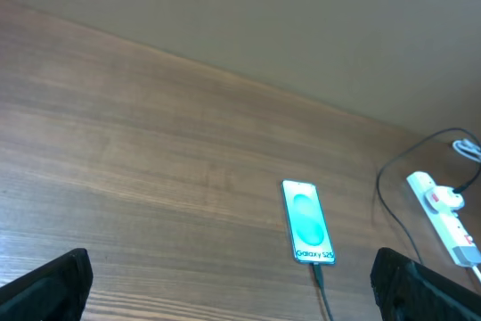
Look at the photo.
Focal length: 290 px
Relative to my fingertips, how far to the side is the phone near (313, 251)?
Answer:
0.123 meters right
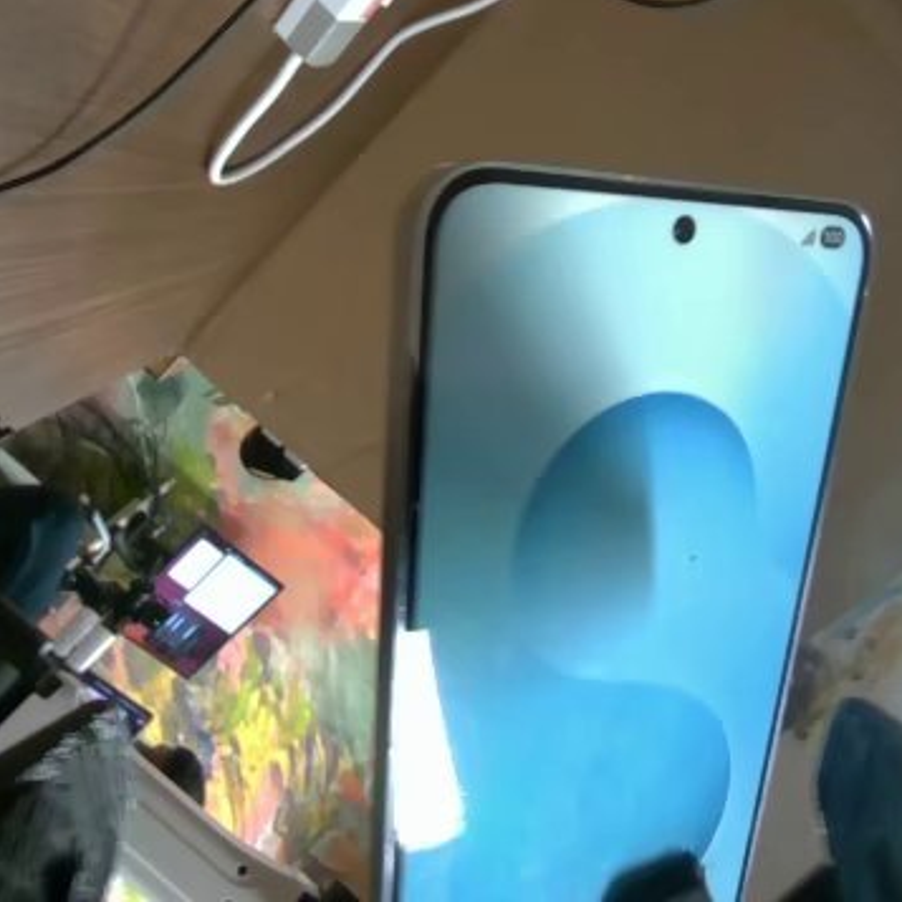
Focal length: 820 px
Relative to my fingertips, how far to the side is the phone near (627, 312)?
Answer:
0.019 meters right
